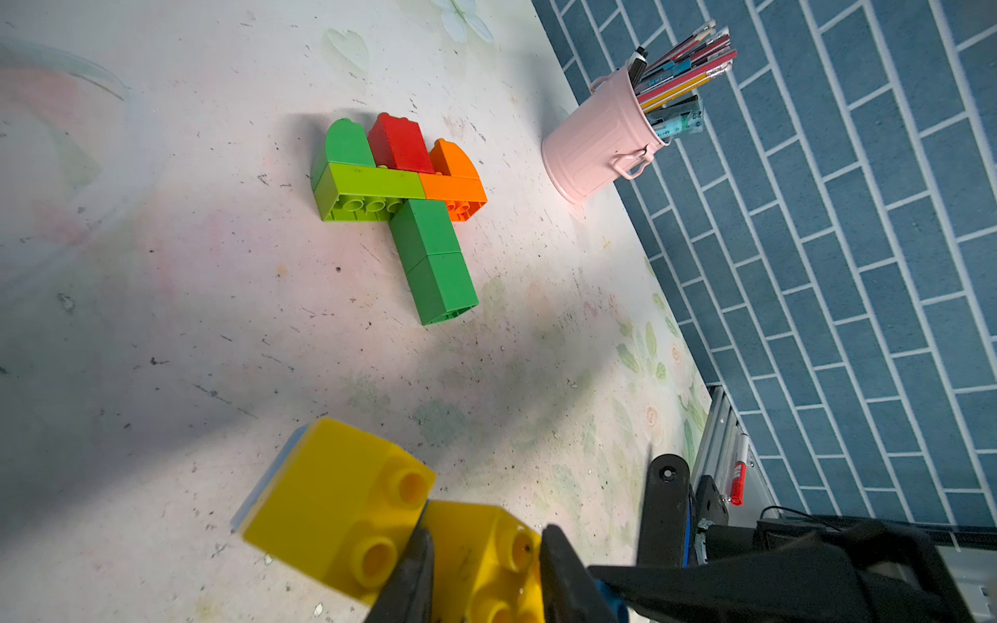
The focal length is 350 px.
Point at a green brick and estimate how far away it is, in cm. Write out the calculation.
Position in the image: (441, 284)
Edges: (413, 295), (470, 277)
Span in the image = √((470 − 413)² + (295 − 277)²) = 60 px
True span ≈ 4.3 cm
Distance from the camera = focal length × true span / span in the image = 350 × 4.3 / 60 = 25.1 cm
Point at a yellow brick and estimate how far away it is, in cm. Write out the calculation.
Position in the image: (334, 513)
Edges: (277, 469), (407, 540)
Span in the image = √((407 − 277)² + (540 − 469)²) = 148 px
True span ≈ 3.4 cm
Distance from the camera = focal length × true span / span in the image = 350 × 3.4 / 148 = 8.0 cm
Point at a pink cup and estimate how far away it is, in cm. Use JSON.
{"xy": [604, 139], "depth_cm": 38.4}
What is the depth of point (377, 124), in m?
0.244
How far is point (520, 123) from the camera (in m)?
0.423
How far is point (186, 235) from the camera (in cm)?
18.0
